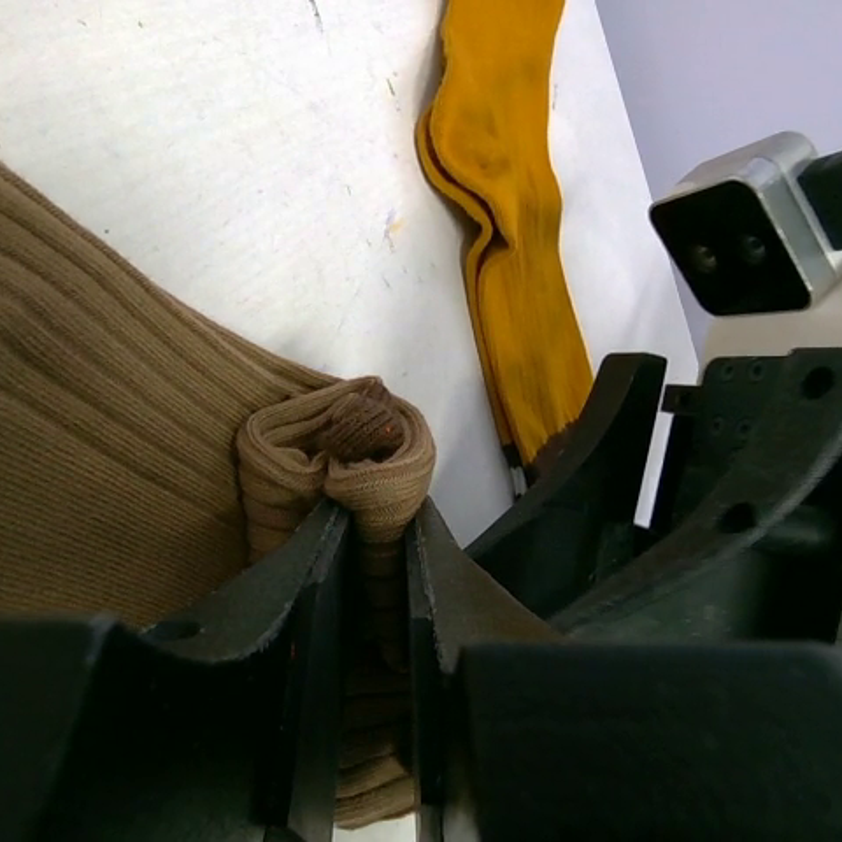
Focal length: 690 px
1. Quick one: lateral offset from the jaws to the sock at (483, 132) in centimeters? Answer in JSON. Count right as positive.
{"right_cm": 3.1}
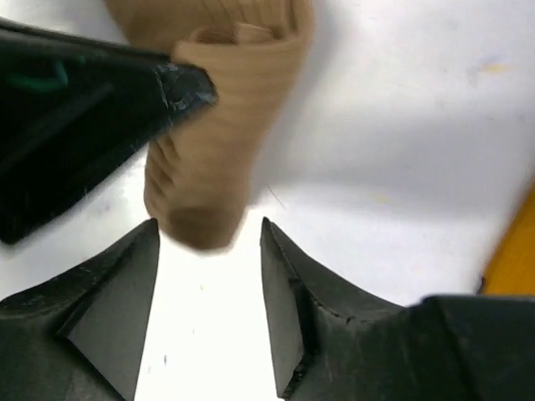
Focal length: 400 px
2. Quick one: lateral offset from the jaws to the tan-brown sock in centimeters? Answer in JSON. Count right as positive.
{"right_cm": 0.6}
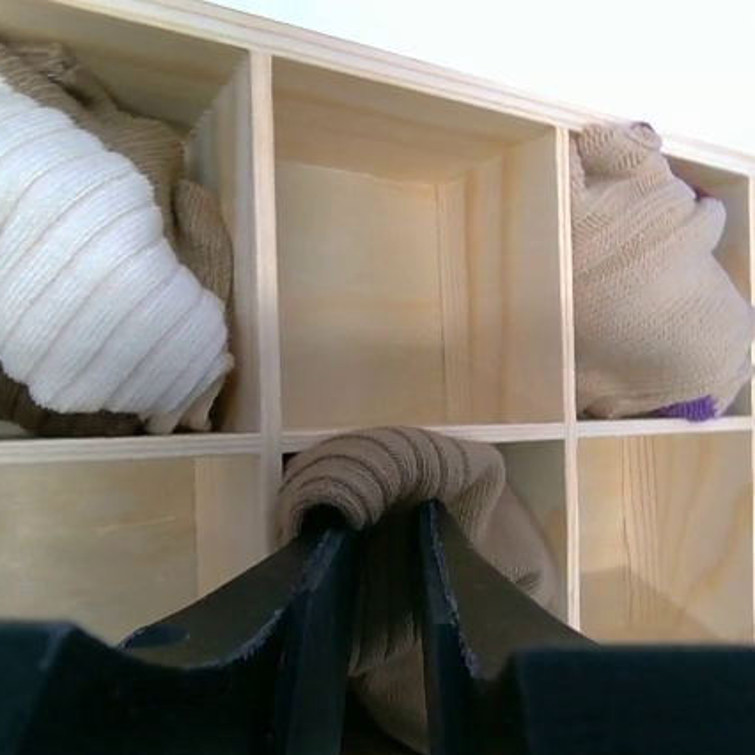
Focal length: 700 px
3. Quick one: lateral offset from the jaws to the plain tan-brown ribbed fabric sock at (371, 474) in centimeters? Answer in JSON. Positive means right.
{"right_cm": -0.2}
